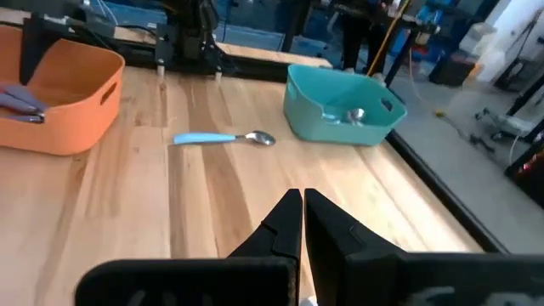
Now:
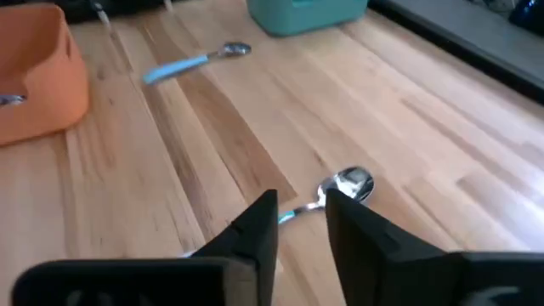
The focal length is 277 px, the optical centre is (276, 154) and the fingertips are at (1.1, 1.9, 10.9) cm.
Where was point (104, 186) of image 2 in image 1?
[99, 230]
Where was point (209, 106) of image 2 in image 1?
[220, 182]
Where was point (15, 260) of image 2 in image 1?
out of view
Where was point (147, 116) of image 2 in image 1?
[163, 173]
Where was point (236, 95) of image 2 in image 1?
[248, 182]
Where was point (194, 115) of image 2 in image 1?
[205, 185]
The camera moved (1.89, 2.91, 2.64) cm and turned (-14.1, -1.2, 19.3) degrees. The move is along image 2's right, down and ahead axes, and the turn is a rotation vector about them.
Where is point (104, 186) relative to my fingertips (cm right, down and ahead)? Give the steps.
Match in image 1: (99, 230)
Lens distortion: small
Without the rotation = (99, 230) rotated by (14.1, 1.2, -19.3) degrees = (138, 210)
Disparity in x = 138 − 104 = 34 px
Pixels from centre = 138 − 276 = -138 px
Depth = (focal length × move right − pixels from centre × move ahead) / disparity = (277 × 1.89 − (-138) × 2.64) / 34 = (523.53 − (-364.32)) / 34 = 887.85 / 34 = 26.1 cm
Right of the camera ≈ -16.5 cm
Down from the camera ≈ 3.1 cm
From the fingertips = (right, down, depth) − fingertips = (-16.5, 3.1, 26.1) − (1.1, 1.9, 10.9) = (-17.6, 1.2, 15.2) cm
Between the fingers? no
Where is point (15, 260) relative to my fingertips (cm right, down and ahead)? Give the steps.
Match in image 1: out of view, so can't triangulate
Depth by eye ≈ 21.2 cm
Right of the camera ≈ -20.3 cm
Down from the camera ≈ 8.2 cm
From the fingertips = (right, down, depth) − fingertips = (-20.3, 8.2, 21.2) − (1.1, 1.9, 10.9) = (-21.4, 6.3, 10.3) cm
Between the fingers? no
